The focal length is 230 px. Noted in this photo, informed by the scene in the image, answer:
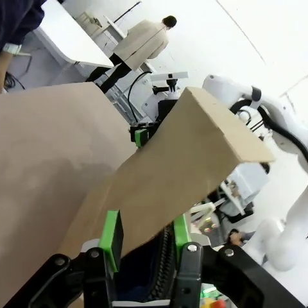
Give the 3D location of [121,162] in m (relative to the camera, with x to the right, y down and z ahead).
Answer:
(-0.088, 0.021, 0.617)

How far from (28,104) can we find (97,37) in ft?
12.02

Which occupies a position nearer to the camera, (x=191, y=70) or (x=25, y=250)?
(x=25, y=250)

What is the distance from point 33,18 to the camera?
0.39 meters

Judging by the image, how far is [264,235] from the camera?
749 mm

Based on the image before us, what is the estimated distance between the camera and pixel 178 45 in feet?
12.13

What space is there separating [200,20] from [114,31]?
5.038 ft

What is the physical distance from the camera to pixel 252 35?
3408 mm

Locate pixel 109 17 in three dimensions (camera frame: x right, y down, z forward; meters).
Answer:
(-0.764, -2.460, 3.624)

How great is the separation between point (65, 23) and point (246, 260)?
3.933 feet

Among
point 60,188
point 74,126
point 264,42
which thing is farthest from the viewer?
point 264,42

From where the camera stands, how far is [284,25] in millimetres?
3196

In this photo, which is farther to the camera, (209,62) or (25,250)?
(209,62)

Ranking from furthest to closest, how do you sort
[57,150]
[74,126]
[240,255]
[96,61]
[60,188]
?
[96,61]
[74,126]
[57,150]
[60,188]
[240,255]

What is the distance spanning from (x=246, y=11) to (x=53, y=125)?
13.451 ft

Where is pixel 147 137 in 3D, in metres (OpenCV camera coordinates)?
(-0.010, -0.029, 0.393)

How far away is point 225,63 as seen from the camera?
3702 mm

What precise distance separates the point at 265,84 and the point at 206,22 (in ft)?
4.91

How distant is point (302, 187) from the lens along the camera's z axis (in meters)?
3.26

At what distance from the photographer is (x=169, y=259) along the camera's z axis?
0.32 m

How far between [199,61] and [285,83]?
64.04 inches

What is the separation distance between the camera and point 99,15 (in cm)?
362.7

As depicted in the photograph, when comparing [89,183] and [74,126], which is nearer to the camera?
[89,183]
